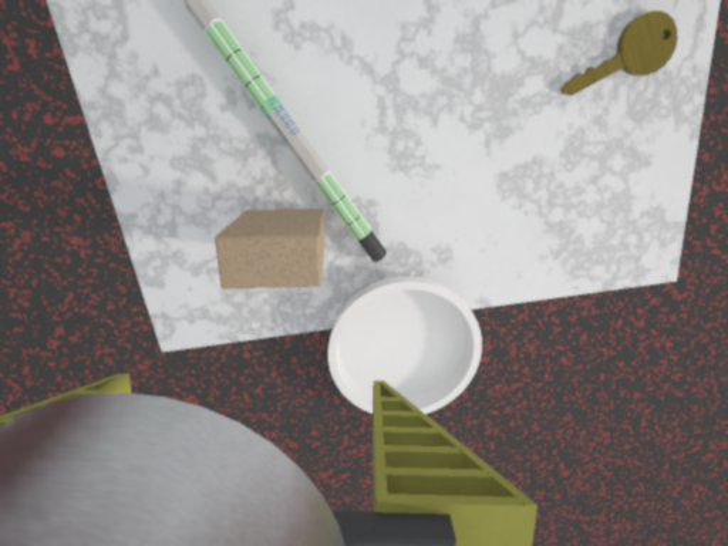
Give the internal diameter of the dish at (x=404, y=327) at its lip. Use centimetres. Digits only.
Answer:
7
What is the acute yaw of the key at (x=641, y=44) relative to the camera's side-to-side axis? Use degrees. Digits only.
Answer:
44
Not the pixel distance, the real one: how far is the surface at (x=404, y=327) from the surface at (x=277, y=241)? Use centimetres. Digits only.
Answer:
9
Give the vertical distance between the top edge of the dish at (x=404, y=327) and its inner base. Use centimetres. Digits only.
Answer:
1
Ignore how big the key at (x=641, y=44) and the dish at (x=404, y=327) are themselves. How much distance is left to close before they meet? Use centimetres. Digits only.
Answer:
10
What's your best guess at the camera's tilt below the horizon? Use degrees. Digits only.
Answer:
71
